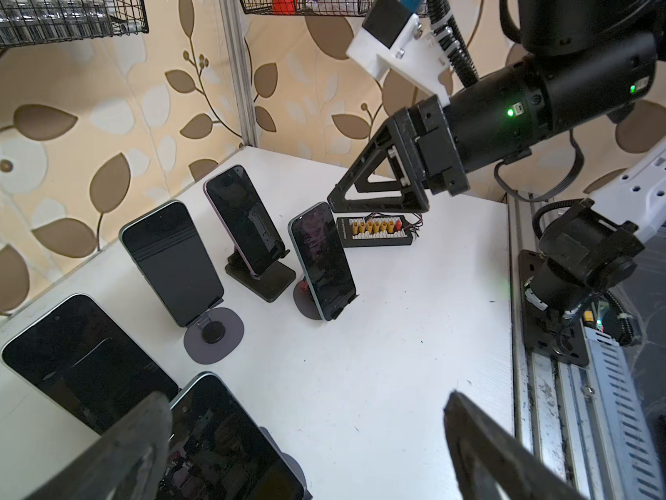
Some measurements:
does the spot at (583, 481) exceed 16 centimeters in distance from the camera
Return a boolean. true
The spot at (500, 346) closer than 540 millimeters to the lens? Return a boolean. true
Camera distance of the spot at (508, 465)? About 6.9 centimeters from the camera.
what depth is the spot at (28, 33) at The spot at (28, 33) sits about 26.1 centimeters away.
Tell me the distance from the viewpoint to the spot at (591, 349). Approximately 41.2 centimeters.
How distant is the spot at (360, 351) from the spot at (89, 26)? approx 50.8 centimeters
